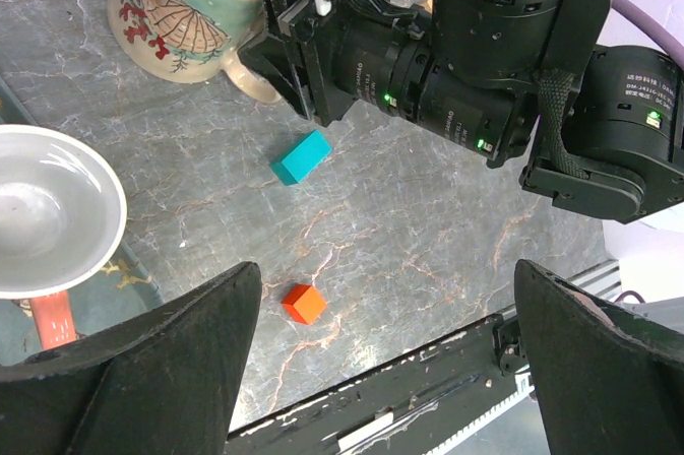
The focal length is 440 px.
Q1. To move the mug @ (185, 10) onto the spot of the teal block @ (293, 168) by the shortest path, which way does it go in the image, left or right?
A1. right

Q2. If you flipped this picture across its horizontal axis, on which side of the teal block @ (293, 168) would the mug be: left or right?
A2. left

